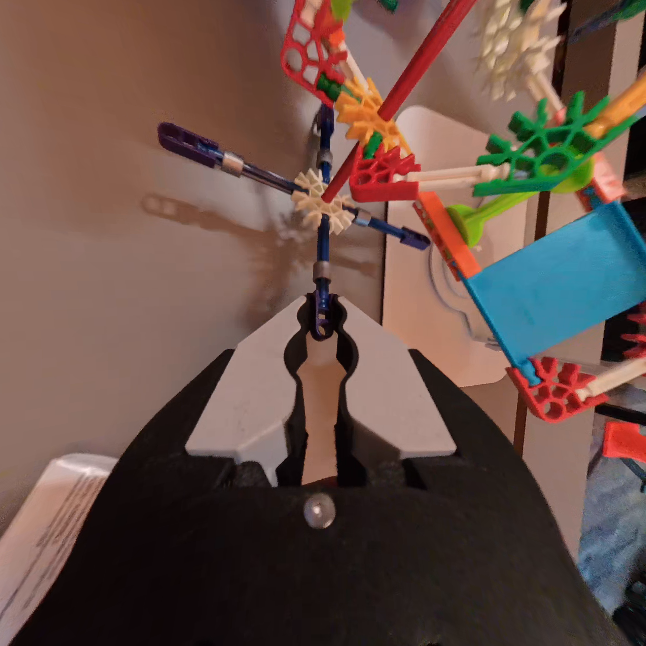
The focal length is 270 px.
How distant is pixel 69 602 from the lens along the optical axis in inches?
1.65

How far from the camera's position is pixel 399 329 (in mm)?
220

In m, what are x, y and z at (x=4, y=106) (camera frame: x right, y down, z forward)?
(-0.141, -0.096, 0.120)

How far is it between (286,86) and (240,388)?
19.0 cm

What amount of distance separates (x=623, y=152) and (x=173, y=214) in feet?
1.756

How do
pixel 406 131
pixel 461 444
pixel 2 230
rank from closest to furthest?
pixel 461 444 < pixel 2 230 < pixel 406 131

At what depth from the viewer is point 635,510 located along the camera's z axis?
2.729m

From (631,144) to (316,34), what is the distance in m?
2.165

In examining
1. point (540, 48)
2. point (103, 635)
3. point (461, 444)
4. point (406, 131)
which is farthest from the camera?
point (406, 131)

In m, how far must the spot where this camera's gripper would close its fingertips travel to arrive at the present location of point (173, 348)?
0.092

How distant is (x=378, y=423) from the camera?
0.228ft

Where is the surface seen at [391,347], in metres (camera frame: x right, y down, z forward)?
(0.024, 0.009, 0.095)

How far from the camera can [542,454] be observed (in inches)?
12.90

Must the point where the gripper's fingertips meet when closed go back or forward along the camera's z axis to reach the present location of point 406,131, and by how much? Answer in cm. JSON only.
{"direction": "forward", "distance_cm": 5.3}

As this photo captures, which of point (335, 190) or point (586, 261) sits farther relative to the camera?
point (335, 190)

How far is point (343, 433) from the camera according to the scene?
8.05 inches

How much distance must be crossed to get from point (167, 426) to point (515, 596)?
0.075 metres

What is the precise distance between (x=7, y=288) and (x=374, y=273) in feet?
0.672

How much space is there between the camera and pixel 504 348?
10.5 cm

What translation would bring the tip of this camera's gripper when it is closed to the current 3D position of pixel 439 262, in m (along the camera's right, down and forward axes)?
(0.097, -0.035, 0.073)

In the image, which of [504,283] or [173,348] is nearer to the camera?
[504,283]

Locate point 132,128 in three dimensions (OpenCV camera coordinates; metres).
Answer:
(-0.098, -0.100, 0.140)

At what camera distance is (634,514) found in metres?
2.714

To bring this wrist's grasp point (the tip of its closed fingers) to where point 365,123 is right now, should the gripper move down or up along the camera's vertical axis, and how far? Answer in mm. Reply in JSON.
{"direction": "up", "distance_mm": 58}

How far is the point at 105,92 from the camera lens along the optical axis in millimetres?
134

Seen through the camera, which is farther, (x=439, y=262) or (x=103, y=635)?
(x=439, y=262)

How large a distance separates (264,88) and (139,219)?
109 mm
